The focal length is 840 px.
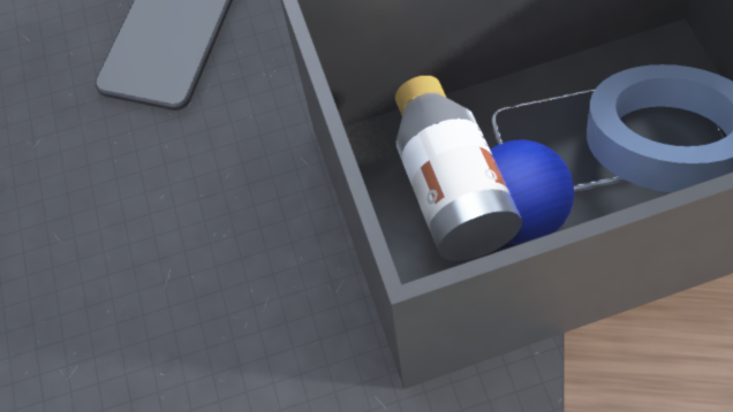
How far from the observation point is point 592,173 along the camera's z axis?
0.572 meters

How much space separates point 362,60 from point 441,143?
9.6 cm

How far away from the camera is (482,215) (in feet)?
1.506

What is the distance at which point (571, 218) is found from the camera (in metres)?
0.568

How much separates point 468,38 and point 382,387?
0.235 m

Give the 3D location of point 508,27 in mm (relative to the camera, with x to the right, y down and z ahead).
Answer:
(96, -121, 564)

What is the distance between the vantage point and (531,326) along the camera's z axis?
19.51 inches

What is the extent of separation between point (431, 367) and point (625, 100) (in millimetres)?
226

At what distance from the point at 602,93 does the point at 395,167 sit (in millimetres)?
149

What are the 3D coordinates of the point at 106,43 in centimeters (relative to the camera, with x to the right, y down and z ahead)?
(-20.3, -12.8, 66.1)

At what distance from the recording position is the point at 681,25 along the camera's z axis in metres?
0.626

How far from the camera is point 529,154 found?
1.680 feet

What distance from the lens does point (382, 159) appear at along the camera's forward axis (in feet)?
1.959

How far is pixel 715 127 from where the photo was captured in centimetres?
57.9

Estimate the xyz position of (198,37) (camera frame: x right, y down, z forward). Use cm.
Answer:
(-12.9, -13.0, 64.7)

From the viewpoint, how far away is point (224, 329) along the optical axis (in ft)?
1.826
